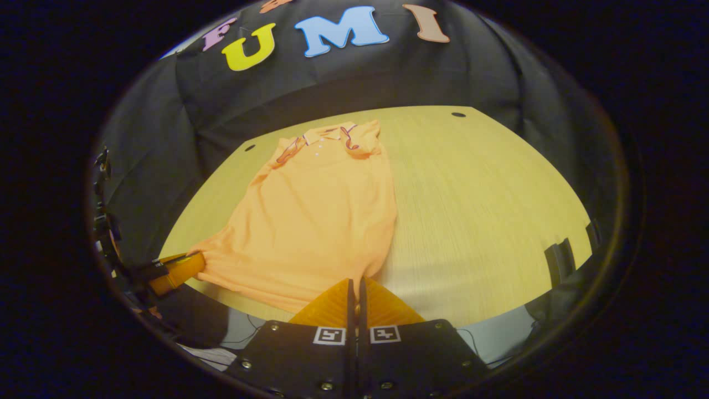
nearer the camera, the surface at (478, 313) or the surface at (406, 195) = The surface at (478, 313).
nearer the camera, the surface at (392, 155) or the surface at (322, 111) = The surface at (392, 155).
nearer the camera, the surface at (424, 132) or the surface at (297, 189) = The surface at (297, 189).
